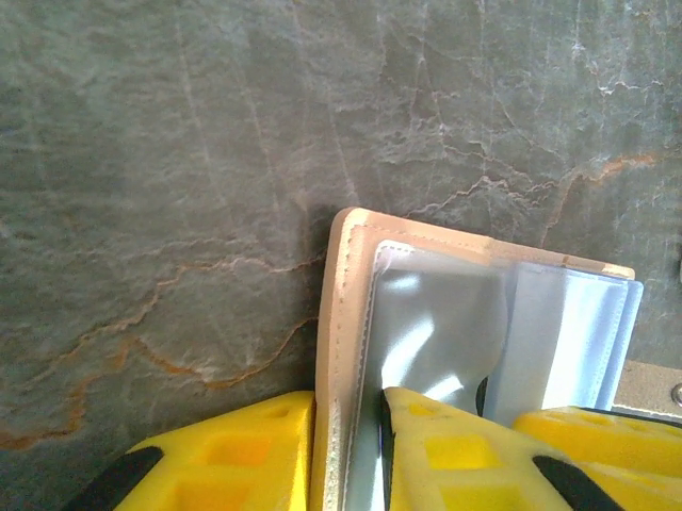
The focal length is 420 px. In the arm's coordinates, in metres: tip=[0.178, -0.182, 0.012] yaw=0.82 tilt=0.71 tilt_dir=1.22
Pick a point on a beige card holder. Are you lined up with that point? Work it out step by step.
Beige card holder: pixel (350, 279)
Going straight down, the gripper lands at: (341, 411)
Error right in the picture ≈ 0.002 m
Error up in the picture ≈ 0.030 m
Picture right, in the arm's axes = (cos(yaw), sin(yaw)) = (cos(0.82), sin(0.82)) = (0.682, 0.731)
Picture up, in the arm's axes = (-sin(yaw), cos(yaw)) = (-0.731, 0.682)
Move = error right × picture right + error up × picture up = 0.002 × (0.682, 0.731) + 0.030 × (-0.731, 0.682) = (-0.021, 0.022) m
New position = tip + move = (0.178, -0.182) + (-0.021, 0.022) = (0.157, -0.160) m
Distance to move = √((-0.021)² + 0.022²) = 0.030 m
Lined up (within 0.02 m)? 0.030 ≥ 0.02, so no
